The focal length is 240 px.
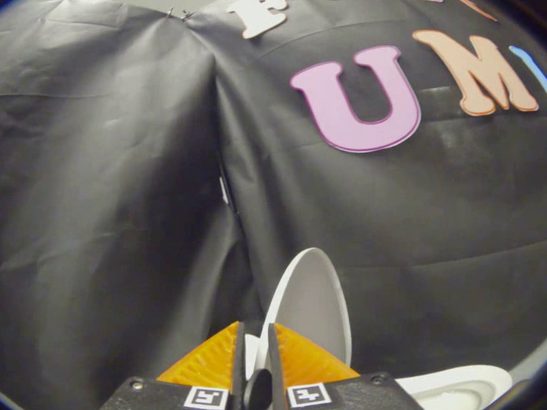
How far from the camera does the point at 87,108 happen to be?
393 mm

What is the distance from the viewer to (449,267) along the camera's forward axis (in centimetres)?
44.0

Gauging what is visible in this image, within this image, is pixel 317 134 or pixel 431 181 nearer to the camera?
pixel 431 181

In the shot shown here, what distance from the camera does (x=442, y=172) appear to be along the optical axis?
17.88 inches

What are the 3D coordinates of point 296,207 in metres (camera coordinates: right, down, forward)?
(0.061, 0.009, 0.628)

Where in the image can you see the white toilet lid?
[314,300]

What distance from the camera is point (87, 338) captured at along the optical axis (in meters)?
0.226

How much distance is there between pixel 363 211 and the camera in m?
0.554

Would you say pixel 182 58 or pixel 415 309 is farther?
pixel 182 58

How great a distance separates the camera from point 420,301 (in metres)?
0.471

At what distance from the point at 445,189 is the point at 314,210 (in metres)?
0.347

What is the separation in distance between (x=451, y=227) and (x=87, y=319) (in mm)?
765

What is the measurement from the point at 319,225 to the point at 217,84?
1.986 ft

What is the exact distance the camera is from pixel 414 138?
1.578 feet

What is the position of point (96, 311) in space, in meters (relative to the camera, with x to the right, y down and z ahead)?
(-0.284, 0.193, 0.261)

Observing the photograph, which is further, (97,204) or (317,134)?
(317,134)

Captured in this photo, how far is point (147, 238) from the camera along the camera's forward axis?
14.97 inches

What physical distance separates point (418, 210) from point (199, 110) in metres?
0.632
